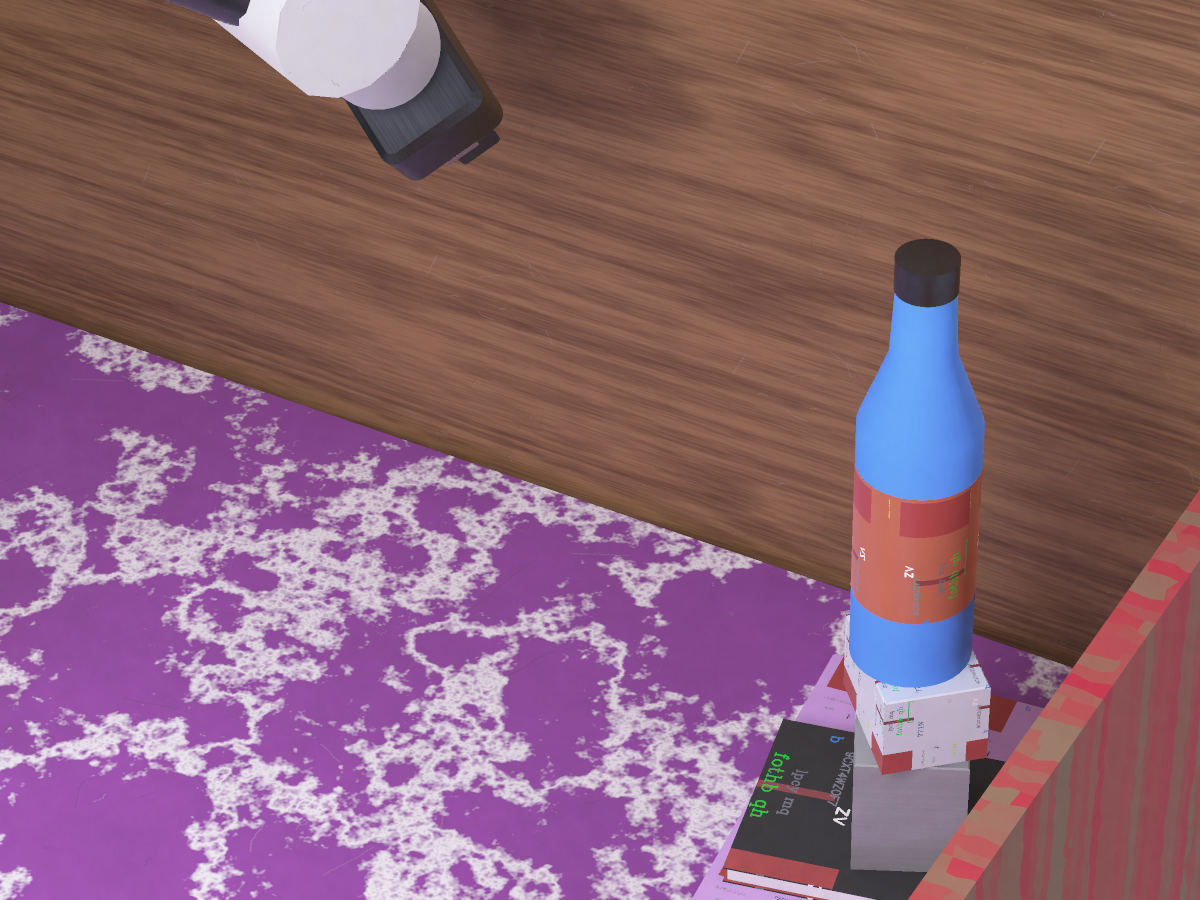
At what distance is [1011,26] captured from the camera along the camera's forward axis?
1827 mm

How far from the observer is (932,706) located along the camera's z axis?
5.933ft

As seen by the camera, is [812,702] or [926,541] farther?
[812,702]

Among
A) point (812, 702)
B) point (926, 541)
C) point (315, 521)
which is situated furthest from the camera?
point (315, 521)

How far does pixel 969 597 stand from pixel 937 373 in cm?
13.4

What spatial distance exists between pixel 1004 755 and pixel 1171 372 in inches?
8.78

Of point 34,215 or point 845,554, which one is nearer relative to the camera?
point 845,554

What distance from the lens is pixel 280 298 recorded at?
219.9 centimetres

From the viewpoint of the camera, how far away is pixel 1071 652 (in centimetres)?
203.4

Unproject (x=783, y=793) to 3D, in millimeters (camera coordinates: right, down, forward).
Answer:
(94, 176, 1924)

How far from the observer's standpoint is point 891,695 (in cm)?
180.5

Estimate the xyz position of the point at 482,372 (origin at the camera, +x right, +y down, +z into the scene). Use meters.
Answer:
(-0.067, -0.044, 2.147)

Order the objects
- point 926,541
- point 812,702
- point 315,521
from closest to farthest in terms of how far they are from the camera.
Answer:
point 926,541
point 812,702
point 315,521

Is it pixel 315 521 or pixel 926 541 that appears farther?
pixel 315 521

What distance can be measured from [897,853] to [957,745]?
7.5 centimetres

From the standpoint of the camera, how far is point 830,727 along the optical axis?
1979mm

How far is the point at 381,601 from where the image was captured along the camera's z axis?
2083 millimetres

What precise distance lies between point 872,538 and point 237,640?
44.4cm

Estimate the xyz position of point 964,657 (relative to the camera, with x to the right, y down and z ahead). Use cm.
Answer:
(17.6, 10.0, 181.5)

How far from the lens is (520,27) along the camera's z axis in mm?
1989

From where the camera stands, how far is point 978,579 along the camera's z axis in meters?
2.039

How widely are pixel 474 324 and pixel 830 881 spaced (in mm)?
427

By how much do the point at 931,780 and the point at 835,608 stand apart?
0.248m
